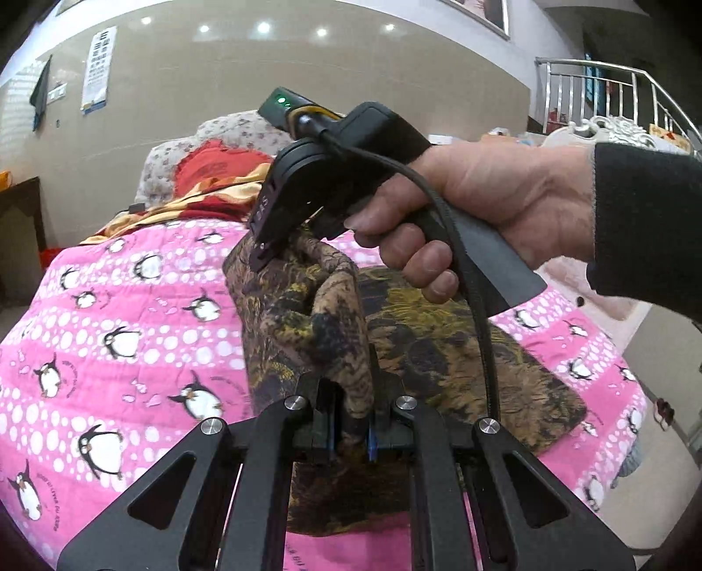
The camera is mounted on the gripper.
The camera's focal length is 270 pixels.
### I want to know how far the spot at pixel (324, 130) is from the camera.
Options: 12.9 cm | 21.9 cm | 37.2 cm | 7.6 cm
12.9 cm

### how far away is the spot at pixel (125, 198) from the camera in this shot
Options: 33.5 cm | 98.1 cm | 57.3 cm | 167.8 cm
98.1 cm

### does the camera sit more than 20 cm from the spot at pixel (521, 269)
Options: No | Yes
No

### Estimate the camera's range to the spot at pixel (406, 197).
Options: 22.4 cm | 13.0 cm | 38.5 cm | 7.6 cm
13.0 cm

